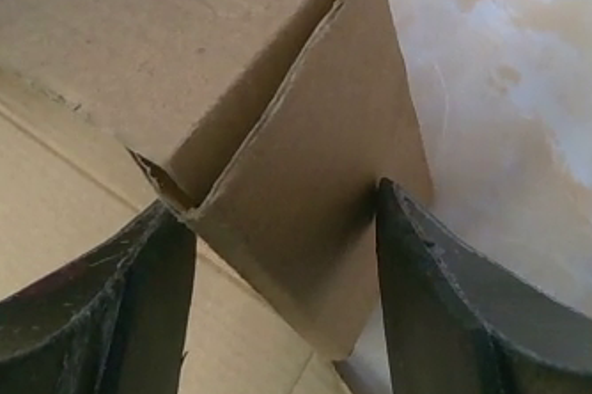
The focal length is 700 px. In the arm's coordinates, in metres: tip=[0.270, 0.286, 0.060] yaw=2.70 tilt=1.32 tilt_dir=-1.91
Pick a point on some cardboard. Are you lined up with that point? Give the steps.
Cardboard: at (211, 31)
Going straight down, the gripper lands at: (287, 201)
Offset right in the image ~ 0.007 m (measured in the arm's xy plane; from this camera angle, the point appears left of the landing spot)
Offset up in the image ~ 0.012 m
Image right, in the arm's axes = (cos(yaw), sin(yaw)) = (cos(2.70), sin(2.70)) = (-0.904, 0.427)
Image up, in the arm's axes = (-sin(yaw), cos(yaw)) = (-0.427, -0.904)
Move = offset right * image right + offset up * image up = 0.007 * (-0.904, 0.427) + 0.012 * (-0.427, -0.904) = (-0.011, -0.008) m
Target = tip + move = (0.270, 0.286) + (-0.011, -0.008) = (0.259, 0.278) m
Distance to move = sqrt((-0.011)**2 + (-0.008)**2) = 0.014 m
Lined up (within 0.02 m)? 0.014 < 0.02, so yes
